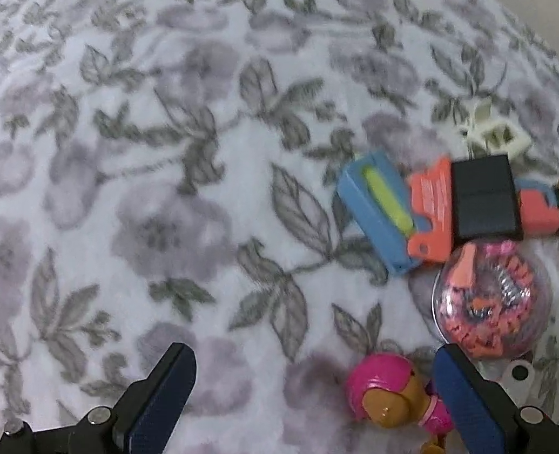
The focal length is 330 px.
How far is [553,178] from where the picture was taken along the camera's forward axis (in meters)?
0.211

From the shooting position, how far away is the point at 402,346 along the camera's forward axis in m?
0.168

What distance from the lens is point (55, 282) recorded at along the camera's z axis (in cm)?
16.9

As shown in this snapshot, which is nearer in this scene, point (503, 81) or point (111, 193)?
point (111, 193)

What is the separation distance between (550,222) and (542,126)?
12.0cm

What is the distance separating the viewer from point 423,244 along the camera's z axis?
0.544 ft

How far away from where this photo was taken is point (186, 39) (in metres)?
0.230

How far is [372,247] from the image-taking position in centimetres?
18.4

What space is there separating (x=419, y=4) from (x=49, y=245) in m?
0.388

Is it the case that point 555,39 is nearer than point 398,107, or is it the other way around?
point 398,107

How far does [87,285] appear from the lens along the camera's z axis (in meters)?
0.169

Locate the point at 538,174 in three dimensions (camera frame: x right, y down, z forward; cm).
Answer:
(21.0, -5.0, 21.1)

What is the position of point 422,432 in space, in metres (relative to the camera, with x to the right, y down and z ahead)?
(0.080, 0.117, 0.151)

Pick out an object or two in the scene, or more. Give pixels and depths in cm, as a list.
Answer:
- black block (484,197): 16.0 cm
- blue case (376,211): 17.3 cm

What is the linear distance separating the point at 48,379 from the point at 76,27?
1.008 ft

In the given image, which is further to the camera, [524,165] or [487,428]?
[524,165]

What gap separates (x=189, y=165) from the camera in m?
0.194

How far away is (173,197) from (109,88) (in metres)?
0.114
